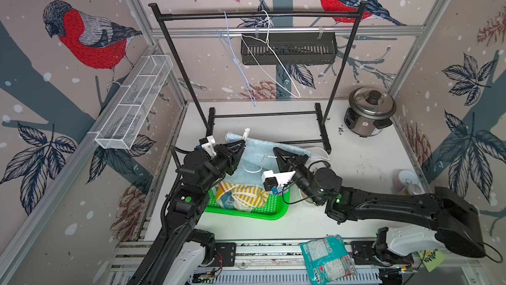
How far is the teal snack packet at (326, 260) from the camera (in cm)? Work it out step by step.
Physical size ≈ 14.8 cm
Edges: (306, 267), (347, 252)
Size in the image = √((347 - 306)² + (267 - 252)²) = 44 px
Focal length ≈ 220 px
Distance = focal length · physical size / size in the image = 220 · 14.8 / 44 = 74.0 cm
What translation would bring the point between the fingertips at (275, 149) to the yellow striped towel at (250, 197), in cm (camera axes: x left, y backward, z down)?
9.5, -13.4, 20.2
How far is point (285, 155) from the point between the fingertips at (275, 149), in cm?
3.8
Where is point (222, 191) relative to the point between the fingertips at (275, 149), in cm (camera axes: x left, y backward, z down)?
19.9, -12.7, 17.7
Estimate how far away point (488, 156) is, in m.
0.662
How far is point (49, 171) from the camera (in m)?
0.549
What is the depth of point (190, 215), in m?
0.519
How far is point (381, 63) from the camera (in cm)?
109.4
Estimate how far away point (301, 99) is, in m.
1.281
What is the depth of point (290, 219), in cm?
83.8
